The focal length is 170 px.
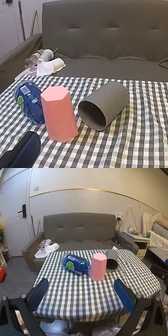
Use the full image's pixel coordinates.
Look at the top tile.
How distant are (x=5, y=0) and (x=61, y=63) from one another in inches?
37.82

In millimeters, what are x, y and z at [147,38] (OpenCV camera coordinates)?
(434, -324, 1086)

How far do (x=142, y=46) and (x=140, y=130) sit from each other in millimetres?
922

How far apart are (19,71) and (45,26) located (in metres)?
0.42

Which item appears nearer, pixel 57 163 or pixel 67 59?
pixel 57 163

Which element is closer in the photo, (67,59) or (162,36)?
(162,36)

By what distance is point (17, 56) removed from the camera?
109.5 cm

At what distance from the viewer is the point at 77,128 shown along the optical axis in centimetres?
34.3

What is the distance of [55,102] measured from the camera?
278 mm

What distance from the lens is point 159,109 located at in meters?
0.36

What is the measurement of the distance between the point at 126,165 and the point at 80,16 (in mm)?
1129

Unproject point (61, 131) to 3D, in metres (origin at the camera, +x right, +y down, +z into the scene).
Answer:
(-0.043, 0.088, 0.303)

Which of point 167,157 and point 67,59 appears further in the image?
point 67,59

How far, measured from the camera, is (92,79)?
518 mm

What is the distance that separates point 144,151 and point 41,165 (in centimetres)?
18.8

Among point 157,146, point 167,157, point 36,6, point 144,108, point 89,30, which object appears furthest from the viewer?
point 36,6

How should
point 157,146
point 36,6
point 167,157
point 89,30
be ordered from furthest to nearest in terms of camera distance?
point 36,6 > point 89,30 > point 157,146 > point 167,157

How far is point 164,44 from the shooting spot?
1.06 metres

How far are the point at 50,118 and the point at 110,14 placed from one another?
3.339ft

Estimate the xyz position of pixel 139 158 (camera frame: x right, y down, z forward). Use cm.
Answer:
(9.3, 13.0, 26.0)

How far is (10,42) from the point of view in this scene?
158.6 centimetres

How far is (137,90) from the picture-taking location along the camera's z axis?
43.5 centimetres

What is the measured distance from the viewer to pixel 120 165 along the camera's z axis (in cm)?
25.3
